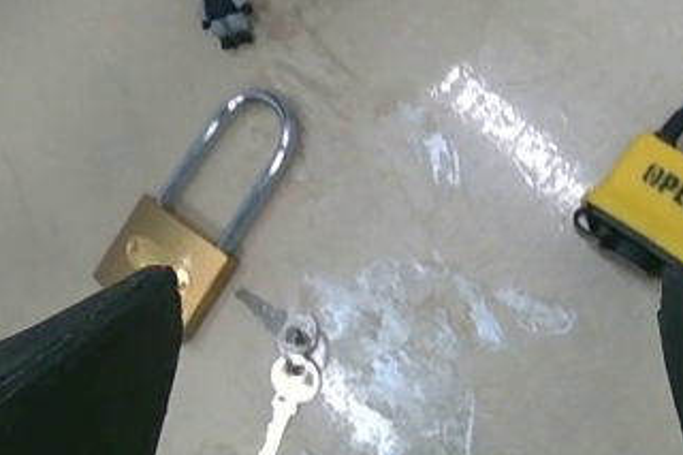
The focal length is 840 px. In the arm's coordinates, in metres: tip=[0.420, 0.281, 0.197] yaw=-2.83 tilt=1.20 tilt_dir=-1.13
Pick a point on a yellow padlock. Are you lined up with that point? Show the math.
Yellow padlock: pixel (660, 212)
Going straight down, the gripper lands at: (576, 369)
Gap right in the picture ≈ 0.037 m
Gap up in the picture ≈ 0.048 m
Picture right, in the arm's axes = (cos(yaw), sin(yaw)) = (cos(-2.83), sin(-2.83)) = (-0.952, -0.307)
Picture up, in the arm's axes = (-sin(yaw), cos(yaw)) = (0.307, -0.952)
Move = gap right × picture right + gap up × picture up = 0.037 × (-0.952, -0.307) + 0.048 × (0.307, -0.952) = (-0.020, -0.057) m
New position = tip + move = (0.420, 0.281) + (-0.020, -0.057) = (0.400, 0.224) m
Length of the move = √((-0.020)² + (-0.057)²) = 0.060 m
Lined up (within 0.02 m)? 0.060 ≥ 0.02, so no
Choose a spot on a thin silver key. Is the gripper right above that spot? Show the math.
Thin silver key: pixel (295, 377)
Going straight down, the gripper lands at: (576, 369)
Gap right in the picture ≈ -0.116 m
Gap up in the picture ≈ -0.001 m
Picture right, in the arm's axes = (cos(yaw), sin(yaw)) = (cos(-2.83), sin(-2.83)) = (-0.952, -0.307)
Picture up, in the arm's axes = (-sin(yaw), cos(yaw)) = (0.307, -0.952)
Move = gap right × picture right + gap up × picture up = -0.116 × (-0.952, -0.307) + (-0.001) × (0.307, -0.952) = (0.110, 0.037) m
New position = tip + move = (0.420, 0.281) + (0.110, 0.037) = (0.530, 0.318) m
Length of the move = √(0.110² + 0.037²) = 0.116 m
Lined up (within 0.02 m)? 0.116 ≥ 0.02, so no
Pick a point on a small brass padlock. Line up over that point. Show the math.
Small brass padlock: pixel (154, 238)
Going straight down, the gripper lands at: (576, 369)
Gap right in the picture ≈ -0.180 m
Gap up in the picture ≈ 0.059 m
Picture right, in the arm's axes = (cos(yaw), sin(yaw)) = (cos(-2.83), sin(-2.83)) = (-0.952, -0.307)
Picture up, in the arm's axes = (-sin(yaw), cos(yaw)) = (0.307, -0.952)
Move = gap right × picture right + gap up × picture up = -0.180 × (-0.952, -0.307) + 0.059 × (0.307, -0.952) = (0.189, -0.001) m
New position = tip + move = (0.420, 0.281) + (0.189, -0.001) = (0.609, 0.280) m
Length of the move = √(0.189² + (-0.001)²) = 0.189 m
Lined up already (within 0.02 m)? 0.189 ≥ 0.02, so no
